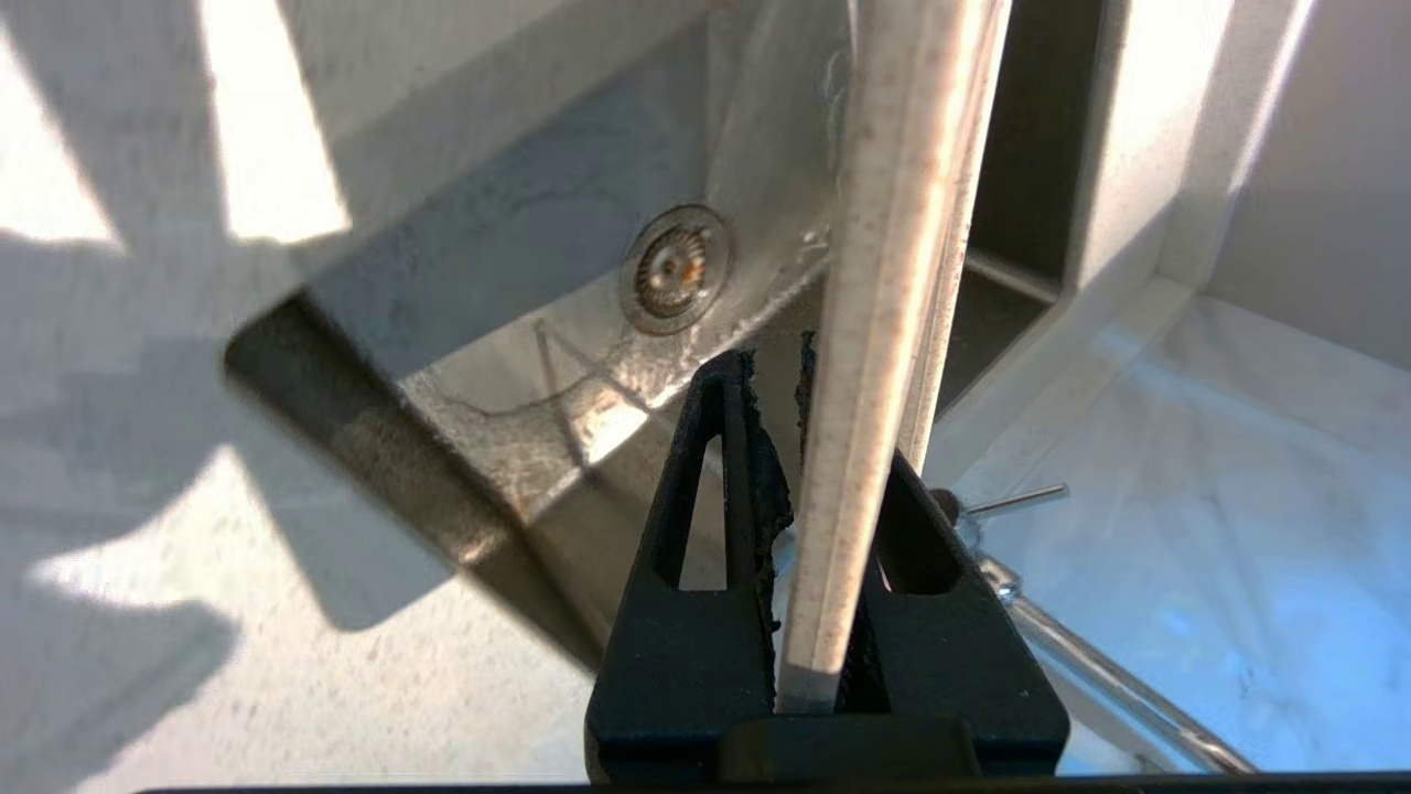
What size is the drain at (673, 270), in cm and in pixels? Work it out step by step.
Physical size ≈ 11.3 cm
Edges: (638, 328), (710, 211)
Size in the image = sqrt((710 - 638)^2 + (328 - 211)^2) = 137 px
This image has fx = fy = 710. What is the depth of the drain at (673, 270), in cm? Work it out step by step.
Depth = focal length * physical size / size in the image = 710 * 11.3 / 137 = 58.6 cm
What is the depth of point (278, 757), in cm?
28.3
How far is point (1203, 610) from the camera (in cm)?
54.9
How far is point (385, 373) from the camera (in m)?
0.464
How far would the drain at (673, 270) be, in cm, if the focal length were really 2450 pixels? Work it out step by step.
Depth = focal length * physical size / size in the image = 2450 * 11.3 / 137 = 202.1 cm
